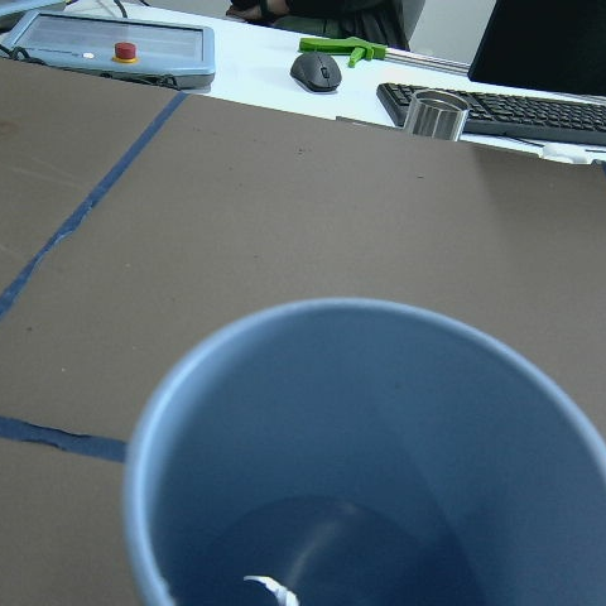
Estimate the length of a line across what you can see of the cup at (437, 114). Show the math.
Physical size ≈ 5.7 cm
Edge pixels: (408, 109), (466, 119)
Size in the image = √((466 - 408)² + (119 - 109)²) = 59 px
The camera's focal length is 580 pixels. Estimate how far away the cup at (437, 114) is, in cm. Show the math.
Distance = focal length × physical size / size in the image = 580 × 5.7 / 59 = 56.0 cm
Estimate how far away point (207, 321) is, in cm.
30.8
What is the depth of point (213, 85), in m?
0.857
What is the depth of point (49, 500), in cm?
21.8
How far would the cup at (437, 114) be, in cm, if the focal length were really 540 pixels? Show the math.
Distance = focal length × physical size / size in the image = 540 × 5.7 / 59 = 52.2 cm
